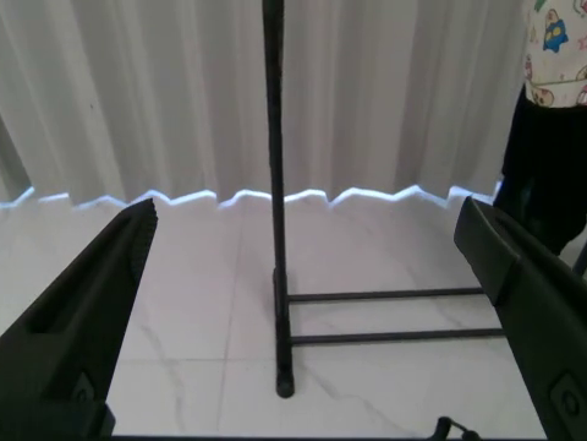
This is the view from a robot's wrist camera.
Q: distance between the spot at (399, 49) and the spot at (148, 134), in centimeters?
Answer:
88.1cm
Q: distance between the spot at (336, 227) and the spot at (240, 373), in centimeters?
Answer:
63.4cm
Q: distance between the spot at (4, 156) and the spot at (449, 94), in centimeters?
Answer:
159.5cm
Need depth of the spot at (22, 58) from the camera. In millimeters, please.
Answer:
1190mm
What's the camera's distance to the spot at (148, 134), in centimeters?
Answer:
137.2cm
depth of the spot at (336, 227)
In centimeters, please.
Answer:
137.4cm
